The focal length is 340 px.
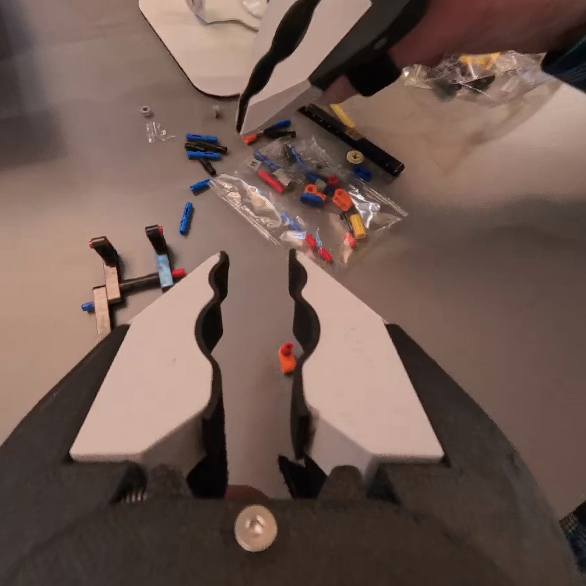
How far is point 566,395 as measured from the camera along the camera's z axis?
21.8 centimetres

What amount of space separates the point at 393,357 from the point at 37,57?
0.380 meters

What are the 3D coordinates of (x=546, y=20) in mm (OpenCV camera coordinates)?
(116, -126, 171)

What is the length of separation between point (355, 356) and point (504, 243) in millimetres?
219

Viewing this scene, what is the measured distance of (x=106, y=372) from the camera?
0.246 ft

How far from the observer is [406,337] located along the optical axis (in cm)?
9.2

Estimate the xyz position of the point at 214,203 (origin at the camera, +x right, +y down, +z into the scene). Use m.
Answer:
(-0.058, -0.065, 0.241)

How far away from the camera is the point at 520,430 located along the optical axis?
207 mm

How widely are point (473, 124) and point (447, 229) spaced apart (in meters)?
0.109

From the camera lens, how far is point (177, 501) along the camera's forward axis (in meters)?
0.051

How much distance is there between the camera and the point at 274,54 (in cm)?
19.3

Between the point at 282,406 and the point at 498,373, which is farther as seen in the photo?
the point at 498,373

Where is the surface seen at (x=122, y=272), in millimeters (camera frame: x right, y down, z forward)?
(-113, -14, 212)

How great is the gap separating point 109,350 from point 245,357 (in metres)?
0.125

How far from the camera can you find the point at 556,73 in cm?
19.4

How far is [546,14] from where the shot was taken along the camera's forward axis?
16.8 centimetres

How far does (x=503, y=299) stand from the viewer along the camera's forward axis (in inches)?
9.37

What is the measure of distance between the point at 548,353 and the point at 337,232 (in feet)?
0.487

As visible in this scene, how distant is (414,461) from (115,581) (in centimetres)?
5.0
